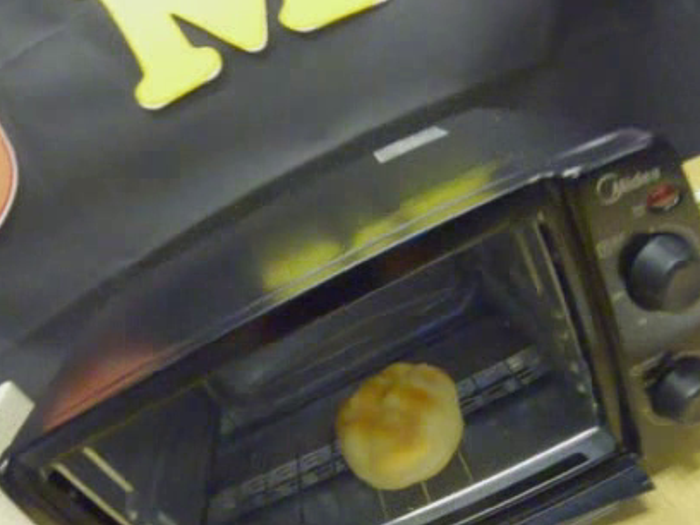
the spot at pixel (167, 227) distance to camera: 0.667 meters
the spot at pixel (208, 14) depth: 0.623 meters
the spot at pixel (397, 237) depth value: 0.207 meters
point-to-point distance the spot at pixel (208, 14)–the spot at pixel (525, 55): 0.407 meters
